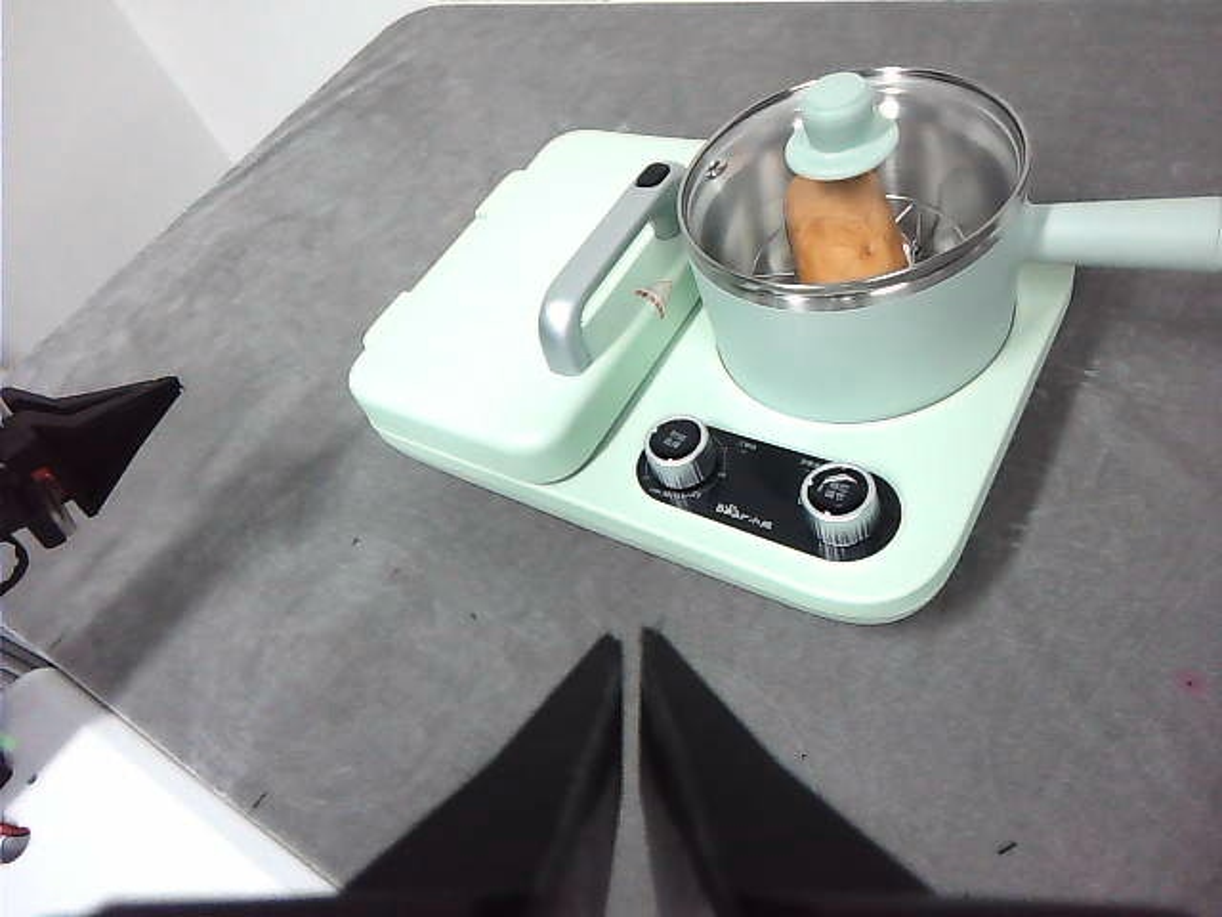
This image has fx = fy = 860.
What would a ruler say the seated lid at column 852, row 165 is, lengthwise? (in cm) Probably 15.2 cm.
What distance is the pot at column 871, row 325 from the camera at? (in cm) It's roughly 36.9 cm from the lens.
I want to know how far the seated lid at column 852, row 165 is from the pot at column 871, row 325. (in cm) Estimated: 7.1 cm.
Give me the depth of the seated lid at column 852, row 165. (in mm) 374 mm.
